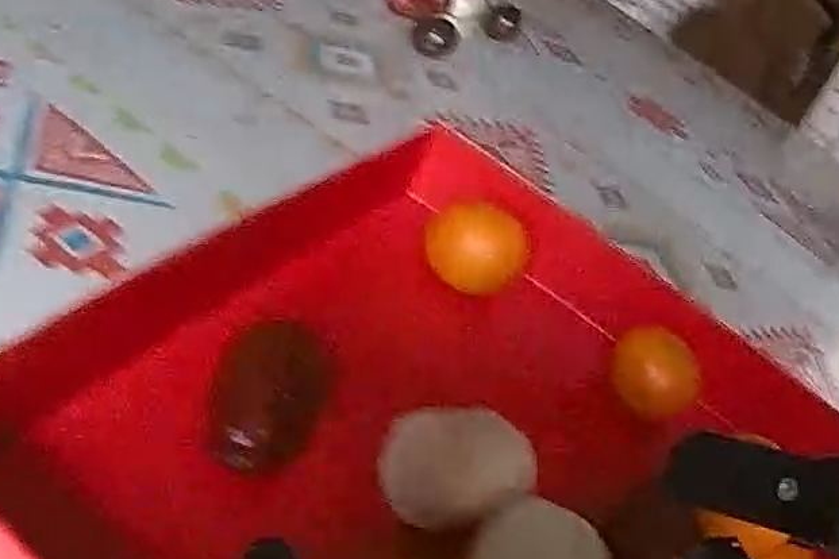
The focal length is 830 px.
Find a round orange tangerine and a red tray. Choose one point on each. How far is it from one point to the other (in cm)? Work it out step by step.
Round orange tangerine: pixel (473, 241), depth: about 28.8 cm
Red tray: pixel (61, 466), depth: about 18.0 cm
Offset across the image: about 11.7 cm
Depth offset = 28.8 - 18.0 = 10.8 cm
Total distance = sqrt(offset across the image^2 + depth offset^2) = sqrt(11.7^2 + 10.8^2) = 15.9 cm
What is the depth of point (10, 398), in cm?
16.8
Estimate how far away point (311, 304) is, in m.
0.263
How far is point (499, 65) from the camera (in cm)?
49.9
